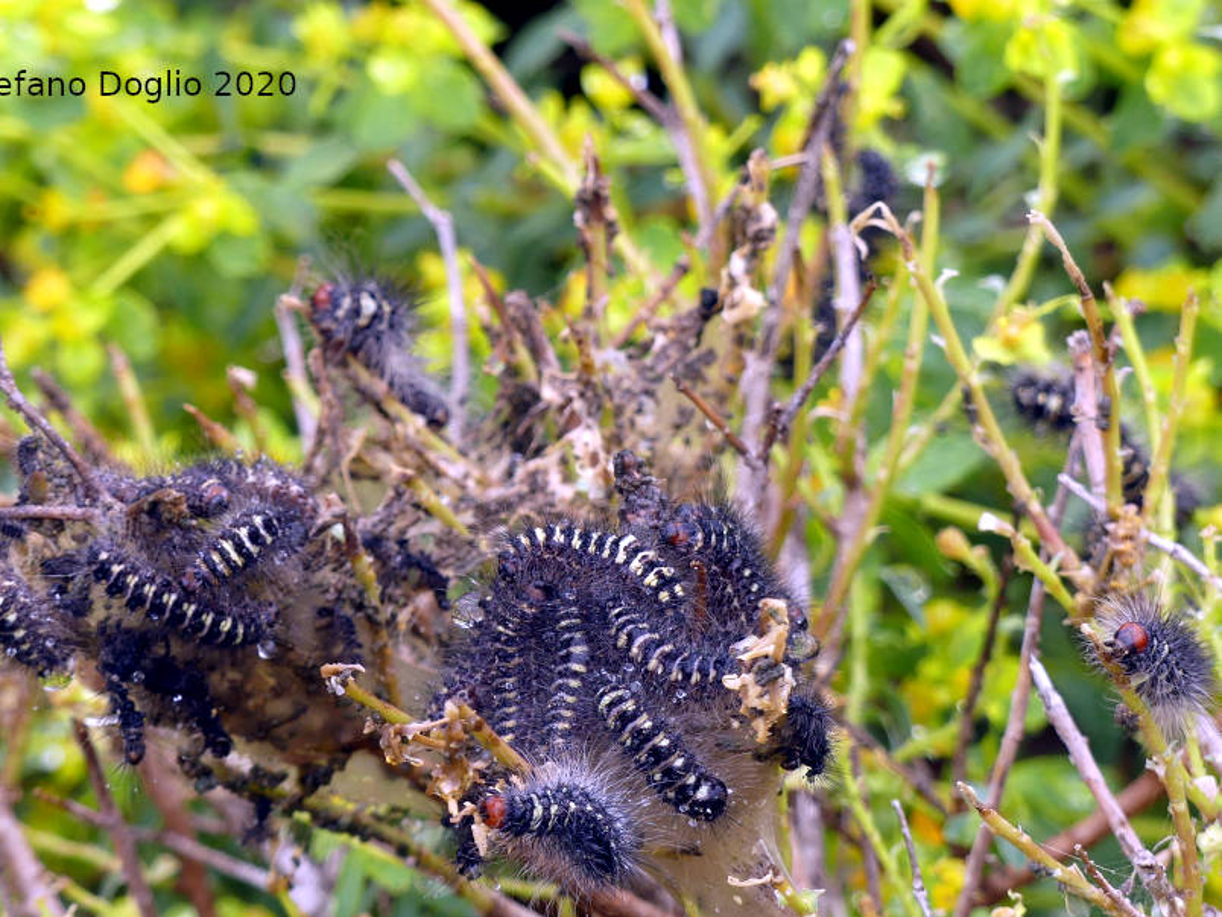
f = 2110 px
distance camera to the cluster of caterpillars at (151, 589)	22.4 cm
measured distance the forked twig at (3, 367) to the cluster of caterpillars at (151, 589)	2.9 cm
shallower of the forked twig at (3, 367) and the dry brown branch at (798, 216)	The forked twig
